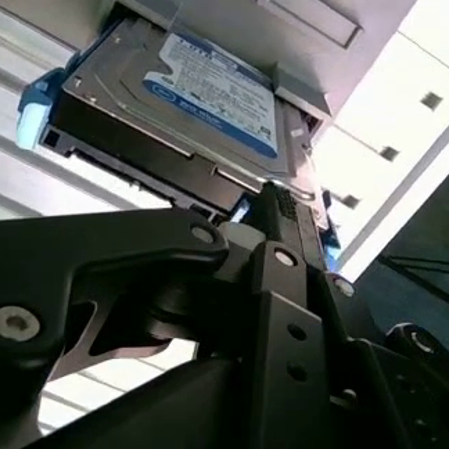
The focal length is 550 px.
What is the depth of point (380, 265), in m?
1.362
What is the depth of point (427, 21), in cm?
29.9
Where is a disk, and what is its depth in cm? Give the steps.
Location: (200, 103)
Opposite edges: (74, 71), (314, 172)
Size in the image = √((314 − 74)² + (172 − 71)²) = 260 px
True size ≈ 9.8 cm
Depth = focal length × true size / size in the image = 550 × 9.8 / 260 = 20.7 cm
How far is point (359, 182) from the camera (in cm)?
35.5
